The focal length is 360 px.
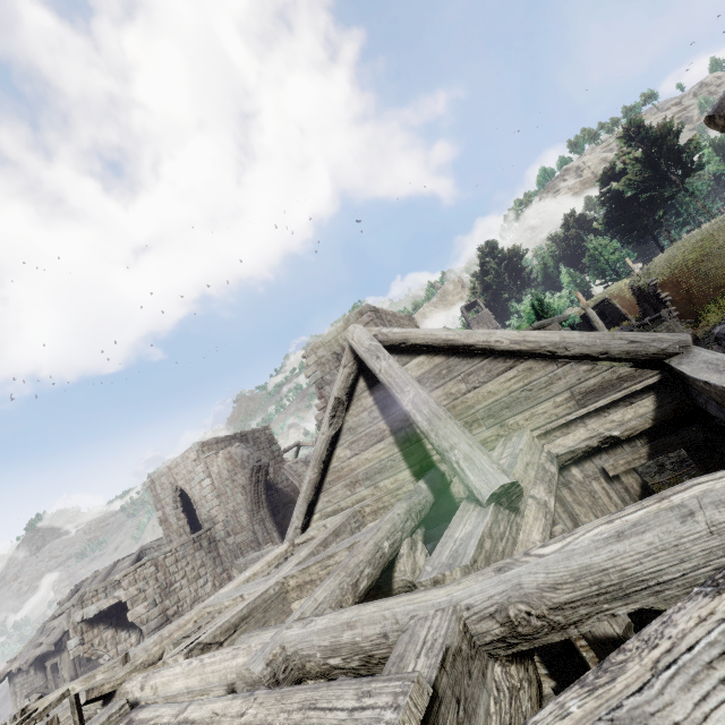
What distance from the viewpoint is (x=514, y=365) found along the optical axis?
6121mm

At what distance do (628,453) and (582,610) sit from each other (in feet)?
15.3

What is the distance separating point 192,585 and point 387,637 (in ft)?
66.0

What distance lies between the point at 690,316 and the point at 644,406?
59.6ft

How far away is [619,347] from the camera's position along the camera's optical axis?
17.3 ft

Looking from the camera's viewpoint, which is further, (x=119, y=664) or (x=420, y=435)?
(x=420, y=435)

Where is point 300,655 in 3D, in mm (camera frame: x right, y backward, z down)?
(-491, -2885, 2330)

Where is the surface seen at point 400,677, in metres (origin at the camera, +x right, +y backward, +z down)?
(0.16, -1.57, 1.36)

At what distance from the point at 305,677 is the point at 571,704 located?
2.97m

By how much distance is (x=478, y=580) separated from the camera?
219 cm

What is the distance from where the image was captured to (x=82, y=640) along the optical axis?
1642 cm

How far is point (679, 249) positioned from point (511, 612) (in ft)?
81.5

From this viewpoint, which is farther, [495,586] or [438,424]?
[438,424]

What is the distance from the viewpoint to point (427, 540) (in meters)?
7.12

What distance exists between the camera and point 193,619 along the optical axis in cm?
639

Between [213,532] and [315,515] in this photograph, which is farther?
[213,532]

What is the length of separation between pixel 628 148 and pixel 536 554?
155 feet

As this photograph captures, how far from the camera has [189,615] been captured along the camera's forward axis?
6438 millimetres

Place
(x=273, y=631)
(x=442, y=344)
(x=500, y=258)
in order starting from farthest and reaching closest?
(x=500, y=258), (x=442, y=344), (x=273, y=631)

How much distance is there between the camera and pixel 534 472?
487cm

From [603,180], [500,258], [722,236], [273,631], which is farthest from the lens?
[500,258]

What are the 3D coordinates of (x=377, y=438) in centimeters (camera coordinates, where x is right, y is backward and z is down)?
(32, -760, 160)

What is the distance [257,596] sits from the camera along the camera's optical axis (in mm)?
5270
